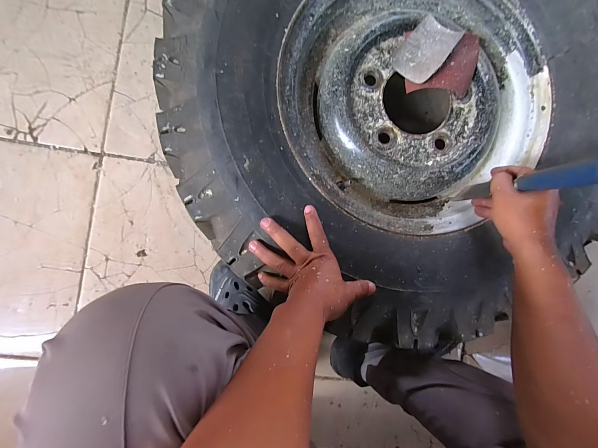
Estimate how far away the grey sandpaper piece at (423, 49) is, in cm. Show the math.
Edges: (442, 25), (404, 77)
Physical span ≈ 10.2 cm
Apparent span = √((442 − 404)² + (77 − 25)²) = 64 px
Focal length ≈ 280 px
Depth = focal length × physical span ÷ apparent span = 280 × 10.2 ÷ 64 = 44.6 cm
